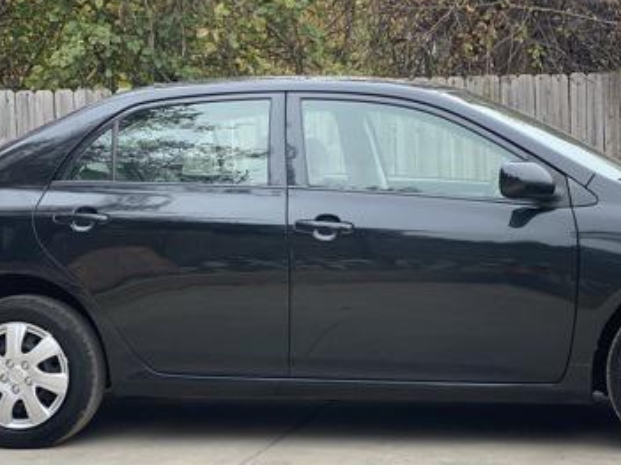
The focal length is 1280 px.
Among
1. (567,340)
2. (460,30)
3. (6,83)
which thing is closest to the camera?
(567,340)

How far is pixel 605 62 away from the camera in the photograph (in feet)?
38.1

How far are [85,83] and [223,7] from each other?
1.52 m

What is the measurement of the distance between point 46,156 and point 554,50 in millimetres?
6748

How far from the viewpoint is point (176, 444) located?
19.7 ft

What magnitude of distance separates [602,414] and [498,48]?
5.99 meters

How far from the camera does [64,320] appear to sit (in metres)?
5.87

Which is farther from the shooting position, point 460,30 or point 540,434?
point 460,30

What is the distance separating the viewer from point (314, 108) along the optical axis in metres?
5.92

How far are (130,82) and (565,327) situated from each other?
25.5 ft

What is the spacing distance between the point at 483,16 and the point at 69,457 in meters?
7.13

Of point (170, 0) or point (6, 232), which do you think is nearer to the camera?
point (6, 232)

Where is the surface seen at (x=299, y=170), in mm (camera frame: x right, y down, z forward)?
(-48, -282, 5841)

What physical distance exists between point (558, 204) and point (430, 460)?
1247mm

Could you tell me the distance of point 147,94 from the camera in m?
6.16

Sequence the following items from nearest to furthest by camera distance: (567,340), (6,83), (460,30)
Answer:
(567,340)
(460,30)
(6,83)

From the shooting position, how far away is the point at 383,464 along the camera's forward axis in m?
5.49

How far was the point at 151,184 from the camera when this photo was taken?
5.98 metres

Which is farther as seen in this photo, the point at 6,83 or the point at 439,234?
the point at 6,83

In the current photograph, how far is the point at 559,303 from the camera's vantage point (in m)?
5.47

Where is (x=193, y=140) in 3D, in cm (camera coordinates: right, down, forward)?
(-55, -43, 603)

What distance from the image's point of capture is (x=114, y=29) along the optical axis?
12.6 m

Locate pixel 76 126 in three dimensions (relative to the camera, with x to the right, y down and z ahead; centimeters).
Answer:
(-110, -50, 611)
